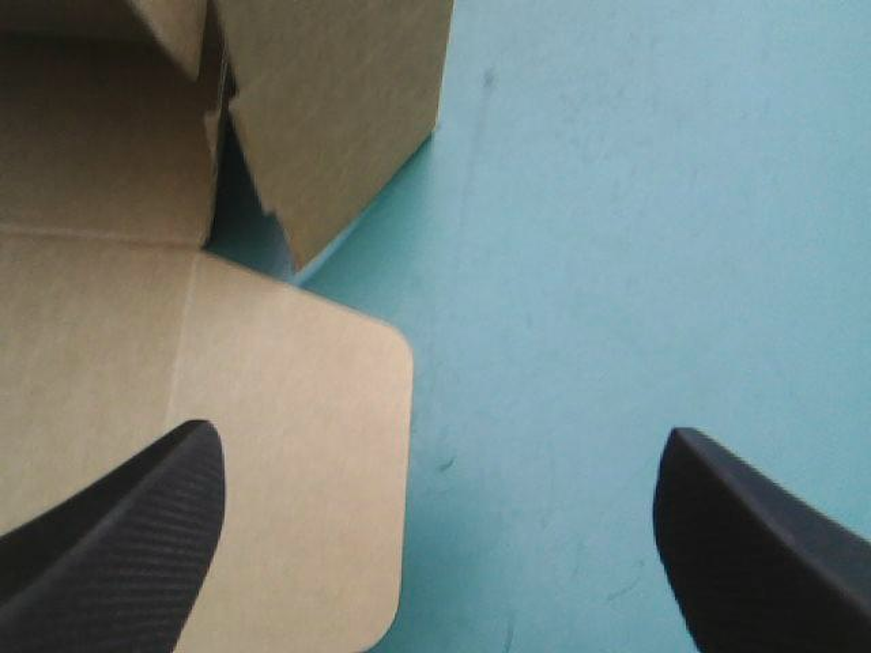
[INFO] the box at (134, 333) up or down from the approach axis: Down
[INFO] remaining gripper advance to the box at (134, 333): 15.6 cm
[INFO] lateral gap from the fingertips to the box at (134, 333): Left: 12.7 cm
